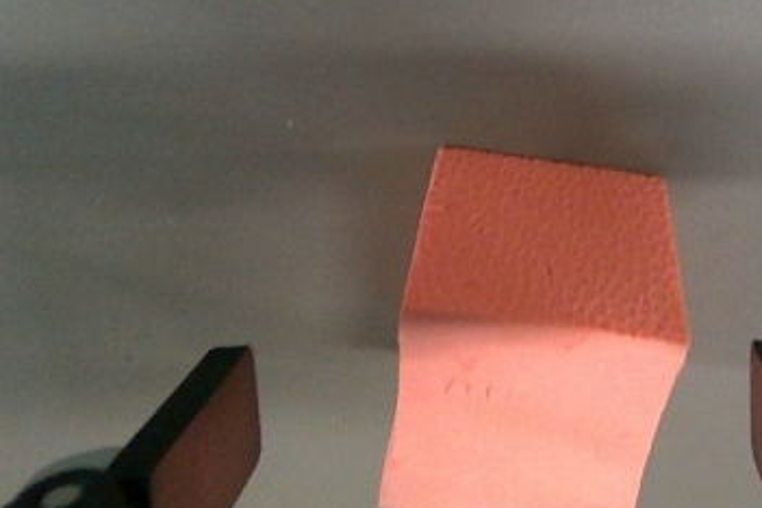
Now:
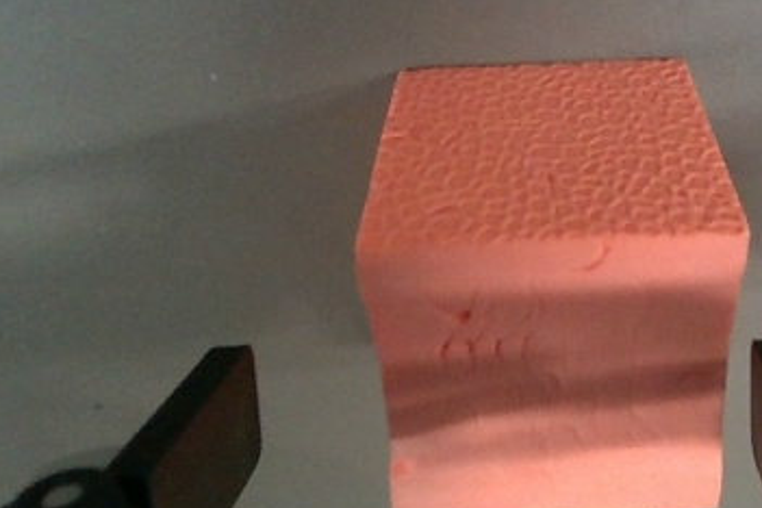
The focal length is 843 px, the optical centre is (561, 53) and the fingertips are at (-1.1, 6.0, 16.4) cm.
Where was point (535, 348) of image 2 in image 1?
[516, 397]
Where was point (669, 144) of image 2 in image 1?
[642, 257]
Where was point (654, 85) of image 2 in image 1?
[638, 200]
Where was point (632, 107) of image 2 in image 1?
[618, 217]
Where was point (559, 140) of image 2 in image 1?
[558, 237]
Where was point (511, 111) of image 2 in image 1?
[524, 203]
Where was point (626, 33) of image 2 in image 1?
[623, 150]
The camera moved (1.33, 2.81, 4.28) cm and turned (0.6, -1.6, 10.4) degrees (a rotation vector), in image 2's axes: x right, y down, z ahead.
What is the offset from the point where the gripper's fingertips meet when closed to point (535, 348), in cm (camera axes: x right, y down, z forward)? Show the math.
Same point in image 1: (516, 397)
Lens distortion: small
Corrected for the turn = (516, 397) rotated by (-0.6, 1.6, -10.4) degrees = (603, 408)
Shift in x = 603 - 535 = 68 px
Pixels from centre = 603 - 561 = 42 px
Depth = (focal length * move right - pixels from centre * move ahead) / shift = (843 * 1.33 - 42 * 4.28) / 68 = (1121.19 - 179.76) / 68 = 941.43 / 68 = 13.8 cm
Right of the camera = (x - centre x) * depth / focal length = (535 - 561) * 13.8 / 843 = -0.4 cm
Down from the camera = (y - centre y) * depth / focal length = (348 - 53) * 13.8 / 843 = 4.8 cm
From the fingertips = (right, down, depth) - fingertips = (-0.4, 4.8, 13.8) - (-1.1, 6.0, 16.4) = (0.7, -1.2, -2.6) cm
If I closed now, would that point be between the fingertips? maybe
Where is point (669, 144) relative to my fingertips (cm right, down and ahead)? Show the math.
Same point in image 1: (642, 257)
Lens distortion: small
Corrected for the turn = (642, 257) rotated by (-0.6, 1.6, -10.4) degrees = (703, 247)
Shift in y = 247 - 144 = 103 px
Pixels from centre = 247 - 53 = 194 px
Depth = (focal length * move down - pixels from centre * move ahead) / shift = (843 * 2.81 - 194 * 4.28) / 103 = (2368.83 - 830.32) / 103 = 1538.51 / 103 = 14.9 cm
Right of the camera = (x - centre x) * depth / focal length = (669 - 561) * 14.9 / 843 = 1.9 cm
Down from the camera = (y - centre y) * depth / focal length = (144 - 53) * 14.9 / 843 = 1.6 cm
From the fingertips = (right, down, depth) - fingertips = (1.9, 1.6, 14.9) - (-1.1, 6.0, 16.4) = (3.0, -4.4, -1.5) cm
If I closed now, would that point be between the fingertips? no
